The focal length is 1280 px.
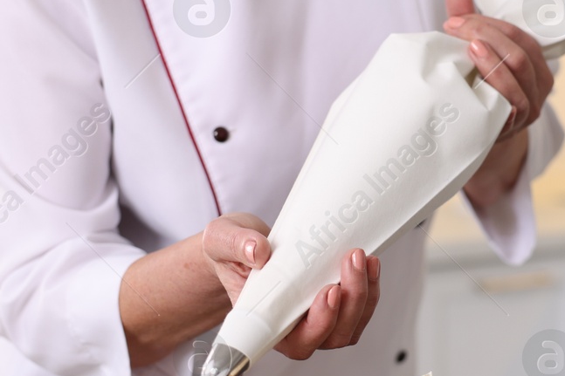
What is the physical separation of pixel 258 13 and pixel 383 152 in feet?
1.03

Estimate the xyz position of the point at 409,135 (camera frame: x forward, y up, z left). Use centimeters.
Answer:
(93, 4, -9)

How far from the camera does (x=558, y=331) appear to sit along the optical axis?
8.32 feet

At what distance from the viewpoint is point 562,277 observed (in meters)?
2.54

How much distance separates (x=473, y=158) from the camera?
3.17 ft

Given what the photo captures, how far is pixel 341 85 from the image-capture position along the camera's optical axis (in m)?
1.22

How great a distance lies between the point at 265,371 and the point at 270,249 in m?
0.30

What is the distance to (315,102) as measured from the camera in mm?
1209

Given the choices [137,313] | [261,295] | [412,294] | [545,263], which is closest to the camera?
[261,295]

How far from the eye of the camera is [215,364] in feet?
2.84

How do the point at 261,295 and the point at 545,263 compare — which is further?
the point at 545,263

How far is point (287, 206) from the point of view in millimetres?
951

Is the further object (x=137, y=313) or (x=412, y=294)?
(x=412, y=294)

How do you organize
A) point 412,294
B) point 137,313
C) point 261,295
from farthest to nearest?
1. point 412,294
2. point 137,313
3. point 261,295

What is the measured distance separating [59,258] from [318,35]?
12.6 inches

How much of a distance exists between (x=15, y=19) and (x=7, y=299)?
246mm

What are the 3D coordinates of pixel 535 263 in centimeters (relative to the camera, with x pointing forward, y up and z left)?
(250, -15, -50)

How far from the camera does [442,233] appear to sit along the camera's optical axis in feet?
8.16

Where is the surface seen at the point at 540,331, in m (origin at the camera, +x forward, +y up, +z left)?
(2.52, -0.29, -0.51)

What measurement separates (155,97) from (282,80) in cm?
12

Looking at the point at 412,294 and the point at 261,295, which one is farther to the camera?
the point at 412,294

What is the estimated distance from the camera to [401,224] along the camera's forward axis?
94 centimetres

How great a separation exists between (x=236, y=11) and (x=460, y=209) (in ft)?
5.72
